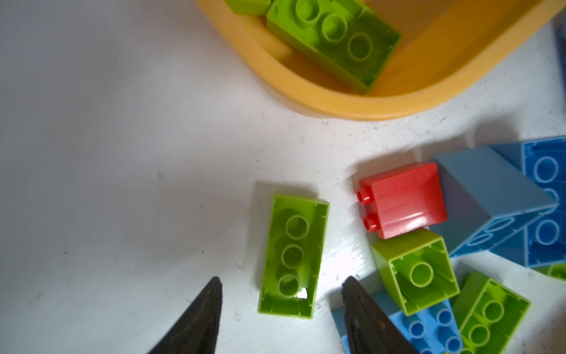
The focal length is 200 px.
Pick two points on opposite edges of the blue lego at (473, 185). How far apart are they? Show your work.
True span ≈ 5.3 cm
Edges: (453, 153), (507, 238)
Span in the image = sqrt((507 - 453)^2 + (238 - 153)^2) = 101 px
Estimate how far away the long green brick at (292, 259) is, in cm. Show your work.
True span ≈ 6.5 cm
Edges: (285, 315), (302, 197)
Span in the image = sqrt((302 - 285)^2 + (315 - 197)^2) = 119 px
Distance from the camera = focal length * true span / span in the image = 200 * 6.5 / 119 = 10.9 cm
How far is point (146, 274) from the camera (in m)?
0.12
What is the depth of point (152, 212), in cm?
12.0
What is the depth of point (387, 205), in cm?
11.0
